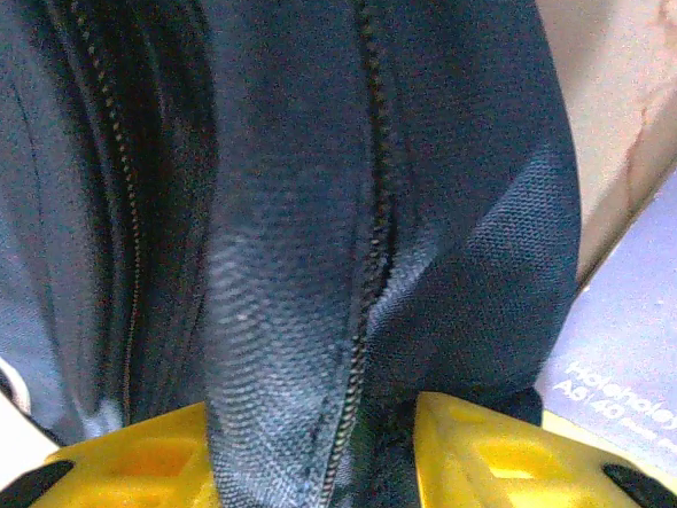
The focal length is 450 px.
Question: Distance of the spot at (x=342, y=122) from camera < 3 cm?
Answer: No.

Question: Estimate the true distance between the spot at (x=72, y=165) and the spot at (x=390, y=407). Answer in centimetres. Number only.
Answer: 9.8

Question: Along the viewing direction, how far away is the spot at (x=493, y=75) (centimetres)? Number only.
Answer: 8.0

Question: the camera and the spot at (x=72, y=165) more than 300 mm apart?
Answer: No.

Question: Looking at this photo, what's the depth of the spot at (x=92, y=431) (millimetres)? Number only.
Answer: 163

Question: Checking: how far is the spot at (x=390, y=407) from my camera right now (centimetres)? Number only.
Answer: 9.0

